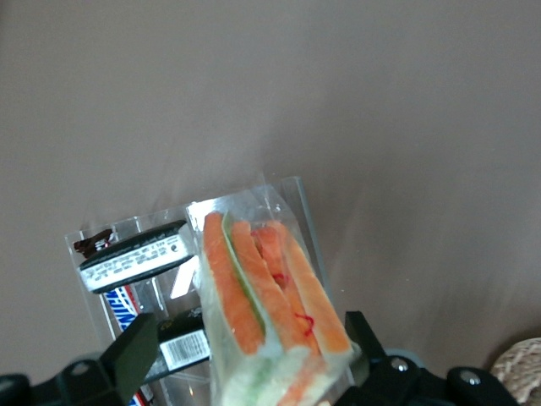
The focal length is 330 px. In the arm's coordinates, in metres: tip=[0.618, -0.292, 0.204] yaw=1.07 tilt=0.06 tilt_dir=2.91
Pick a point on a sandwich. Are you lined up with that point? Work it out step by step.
Sandwich: at (271, 295)
Where the gripper would land: (253, 315)
Offset right in the image ~ 0.009 m
Offset up in the image ~ 0.017 m
Image right, in the arm's axes = (cos(yaw), sin(yaw)) = (cos(1.07), sin(1.07)) = (0.480, 0.877)
Image up, in the arm's axes = (-sin(yaw), cos(yaw)) = (-0.877, 0.480)
Move = offset right * image right + offset up * image up = 0.009 * (0.480, 0.877) + 0.017 * (-0.877, 0.480) = (-0.011, 0.016) m
Goal = tip + move = (0.618, -0.292) + (-0.011, 0.016) = (0.607, -0.276) m
Length of the move = sqrt((-0.011)**2 + 0.016**2) = 0.019 m
Lined up (within 0.02 m)? 0.019 < 0.02, so yes
